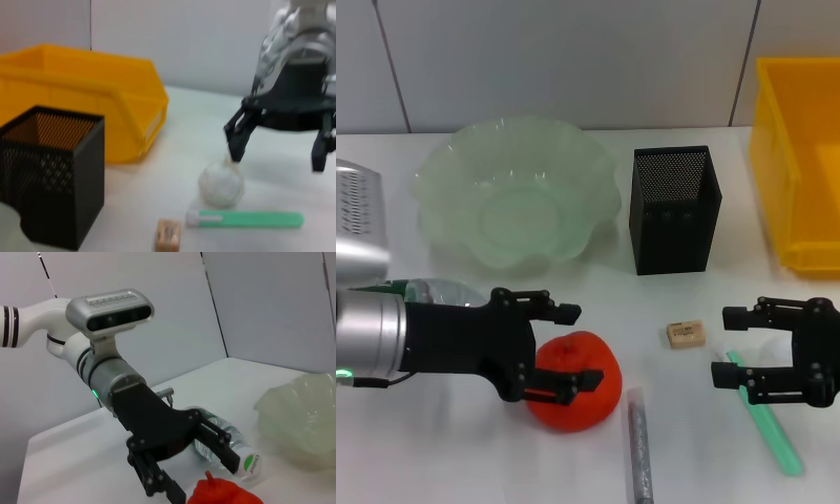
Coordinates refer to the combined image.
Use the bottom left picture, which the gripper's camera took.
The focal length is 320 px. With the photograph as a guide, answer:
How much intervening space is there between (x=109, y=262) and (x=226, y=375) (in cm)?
41.1

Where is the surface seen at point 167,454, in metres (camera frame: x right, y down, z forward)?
(-0.004, 0.071, 0.296)

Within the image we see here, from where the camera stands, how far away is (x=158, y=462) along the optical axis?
0.511 metres

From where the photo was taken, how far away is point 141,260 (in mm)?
826

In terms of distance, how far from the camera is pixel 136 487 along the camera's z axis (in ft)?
1.525

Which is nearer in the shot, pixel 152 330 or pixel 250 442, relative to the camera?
pixel 250 442

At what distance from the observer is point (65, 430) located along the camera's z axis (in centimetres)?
78.6

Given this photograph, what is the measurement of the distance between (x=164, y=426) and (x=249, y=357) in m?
0.592

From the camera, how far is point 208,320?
915 mm

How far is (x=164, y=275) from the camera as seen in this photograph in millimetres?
851

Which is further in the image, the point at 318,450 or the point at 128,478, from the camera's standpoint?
the point at 128,478

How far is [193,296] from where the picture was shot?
88.7cm

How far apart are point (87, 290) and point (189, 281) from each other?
0.274 m

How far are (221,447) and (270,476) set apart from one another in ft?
0.424

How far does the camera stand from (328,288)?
543 millimetres

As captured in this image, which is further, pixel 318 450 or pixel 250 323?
pixel 250 323

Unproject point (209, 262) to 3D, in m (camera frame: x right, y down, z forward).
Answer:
(0.100, -0.310, 0.853)
